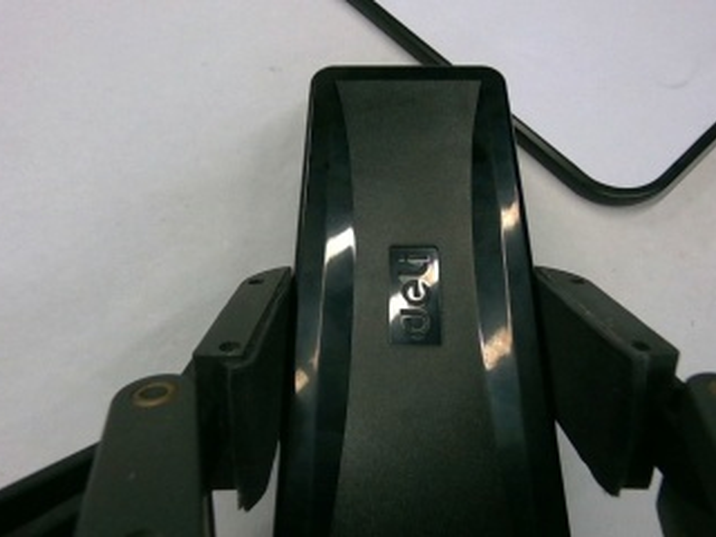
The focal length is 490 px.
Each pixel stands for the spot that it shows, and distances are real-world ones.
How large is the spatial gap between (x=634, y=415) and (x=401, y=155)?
0.201 ft

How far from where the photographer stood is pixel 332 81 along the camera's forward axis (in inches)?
4.19

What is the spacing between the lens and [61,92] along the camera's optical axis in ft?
0.50

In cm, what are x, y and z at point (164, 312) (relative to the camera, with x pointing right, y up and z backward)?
(-5.0, -1.1, -12.6)

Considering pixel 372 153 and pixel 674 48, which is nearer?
pixel 372 153

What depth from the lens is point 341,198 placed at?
94 millimetres

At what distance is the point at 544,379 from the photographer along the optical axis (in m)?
0.08

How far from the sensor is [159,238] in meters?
0.13

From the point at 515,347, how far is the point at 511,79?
10.3cm

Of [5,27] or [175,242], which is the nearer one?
[175,242]

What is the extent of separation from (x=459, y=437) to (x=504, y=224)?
0.04m

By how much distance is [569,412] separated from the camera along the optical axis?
0.253ft

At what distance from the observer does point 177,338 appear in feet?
0.40

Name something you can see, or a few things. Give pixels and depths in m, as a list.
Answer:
- whiteboard [614, 184]: 0.135 m
- block [406, 325]: 0.083 m

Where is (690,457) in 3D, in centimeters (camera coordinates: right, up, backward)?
(4.0, -2.3, -5.6)

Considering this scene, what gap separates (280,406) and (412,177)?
4.9cm

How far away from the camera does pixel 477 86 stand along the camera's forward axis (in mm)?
105
